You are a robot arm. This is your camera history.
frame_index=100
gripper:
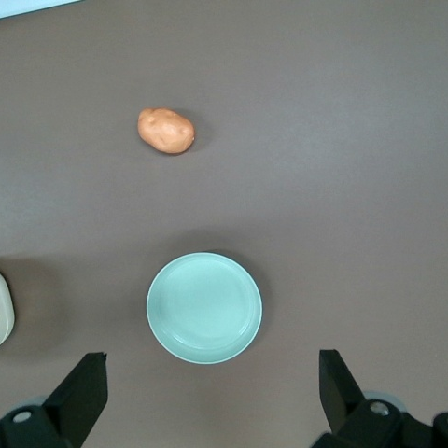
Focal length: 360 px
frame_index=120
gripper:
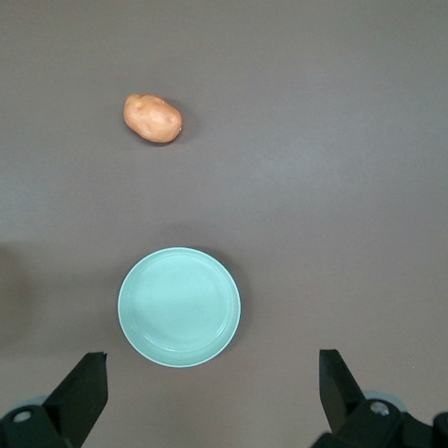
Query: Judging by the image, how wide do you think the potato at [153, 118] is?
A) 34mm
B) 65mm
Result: B) 65mm
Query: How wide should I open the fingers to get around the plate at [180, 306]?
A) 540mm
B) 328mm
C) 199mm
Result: C) 199mm
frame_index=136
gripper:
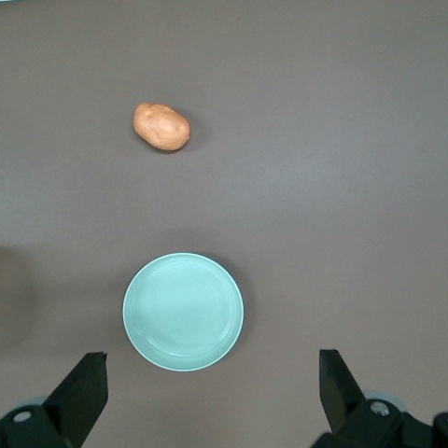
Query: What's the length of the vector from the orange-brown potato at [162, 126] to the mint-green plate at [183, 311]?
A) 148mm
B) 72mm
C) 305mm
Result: C) 305mm
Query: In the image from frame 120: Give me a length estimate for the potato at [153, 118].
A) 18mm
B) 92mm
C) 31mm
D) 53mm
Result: B) 92mm
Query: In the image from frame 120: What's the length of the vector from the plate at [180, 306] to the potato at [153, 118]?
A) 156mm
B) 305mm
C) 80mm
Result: B) 305mm
